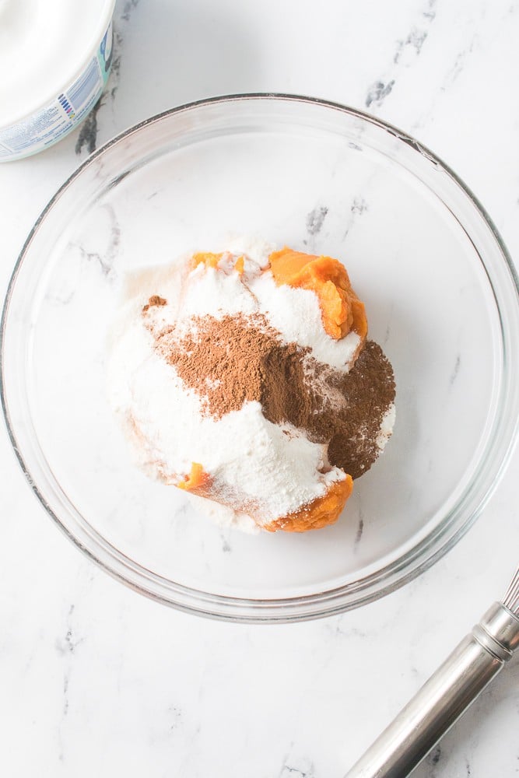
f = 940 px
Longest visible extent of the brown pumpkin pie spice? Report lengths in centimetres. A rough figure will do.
11

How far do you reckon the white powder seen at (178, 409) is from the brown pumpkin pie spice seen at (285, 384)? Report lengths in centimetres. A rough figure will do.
5

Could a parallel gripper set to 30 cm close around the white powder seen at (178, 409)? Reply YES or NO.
YES.

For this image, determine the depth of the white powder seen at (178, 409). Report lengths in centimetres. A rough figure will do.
43

